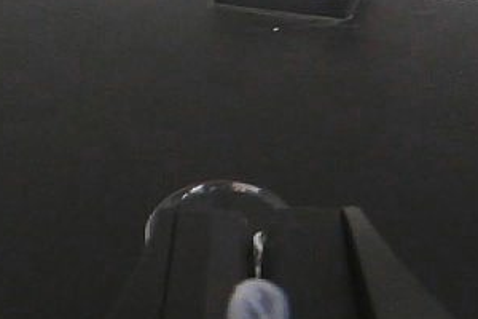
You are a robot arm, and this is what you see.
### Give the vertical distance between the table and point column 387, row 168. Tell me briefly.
It's 0.000 metres up.

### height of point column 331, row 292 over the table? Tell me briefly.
Its height is 0.286 metres.

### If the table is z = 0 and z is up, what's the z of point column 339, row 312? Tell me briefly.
Its height is 0.286 metres.

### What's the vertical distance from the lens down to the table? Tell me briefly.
The camera is at 0.360 metres.

